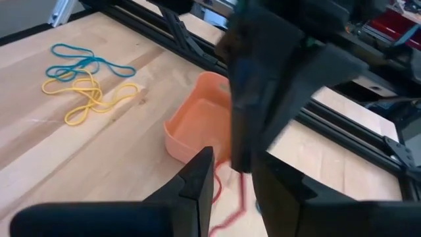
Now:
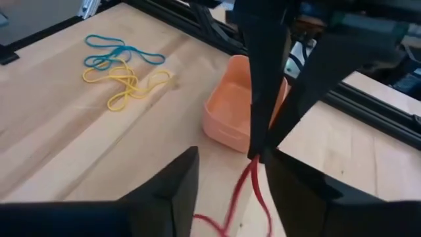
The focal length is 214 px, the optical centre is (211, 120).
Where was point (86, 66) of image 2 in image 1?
[47, 76]
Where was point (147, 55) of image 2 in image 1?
[116, 67]
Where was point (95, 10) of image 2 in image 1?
[66, 18]
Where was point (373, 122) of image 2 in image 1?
[344, 143]
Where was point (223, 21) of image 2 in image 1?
[203, 36]
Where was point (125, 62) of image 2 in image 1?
[91, 73]
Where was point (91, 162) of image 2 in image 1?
[36, 181]
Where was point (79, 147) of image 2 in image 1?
[25, 164]
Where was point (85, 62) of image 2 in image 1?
[47, 73]
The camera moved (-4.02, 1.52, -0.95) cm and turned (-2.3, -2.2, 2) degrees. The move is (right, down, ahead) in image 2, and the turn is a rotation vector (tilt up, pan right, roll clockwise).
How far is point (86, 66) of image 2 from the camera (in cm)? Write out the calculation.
In image 1: (47, 76)
Lens distortion: small
With the camera's turn undone = (47, 76) rotated by (2.3, 2.2, -2) degrees = (57, 74)
Shift in x = 57 − 86 = -29 px
Pixels from centre = 57 − 211 = -154 px
Depth = (focal length × move right − pixels from centre × move ahead) ÷ shift = (214 × (-4.02) − (-154) × (-0.95)) ÷ (-29) = (-860.28 − 146.3) ÷ (-29) = -1006.58 ÷ (-29) = 34.7 cm
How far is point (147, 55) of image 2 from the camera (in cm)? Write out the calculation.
In image 1: (116, 67)
Lens distortion: small
With the camera's turn undone = (116, 67) rotated by (2.3, 2.2, -2) degrees = (123, 62)
Shift in x = 123 − 147 = -24 px
Pixels from centre = 123 − 211 = -88 px
Depth = (focal length × move right − pixels from centre × move ahead) ÷ shift = (214 × (-4.02) − (-88) × (-0.95)) ÷ (-24) = (-860.28 − 83.6) ÷ (-24) = -943.88 ÷ (-24) = 39.3 cm
